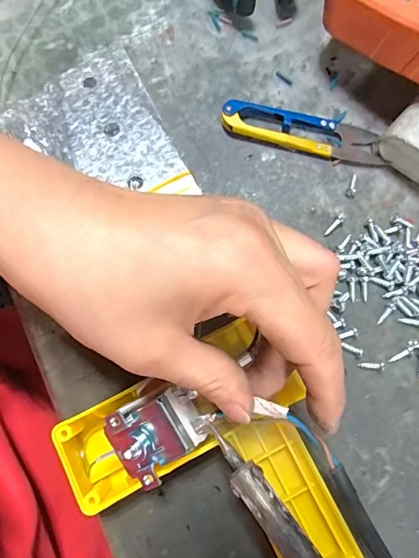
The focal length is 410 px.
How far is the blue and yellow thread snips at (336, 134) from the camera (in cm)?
24.0
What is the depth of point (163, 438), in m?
0.17
